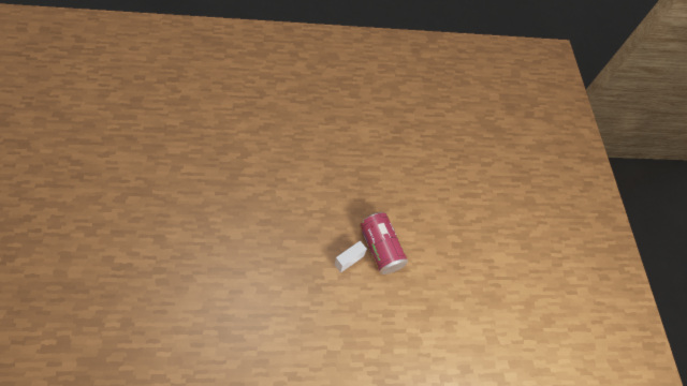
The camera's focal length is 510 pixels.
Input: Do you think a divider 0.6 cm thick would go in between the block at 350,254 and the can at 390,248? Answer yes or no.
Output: yes
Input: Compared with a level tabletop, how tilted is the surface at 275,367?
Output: about 0 deg
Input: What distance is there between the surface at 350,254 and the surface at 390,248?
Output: about 8.5 cm
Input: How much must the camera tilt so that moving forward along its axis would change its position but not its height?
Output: about 61 deg
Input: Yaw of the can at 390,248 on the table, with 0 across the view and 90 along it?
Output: about 69 deg
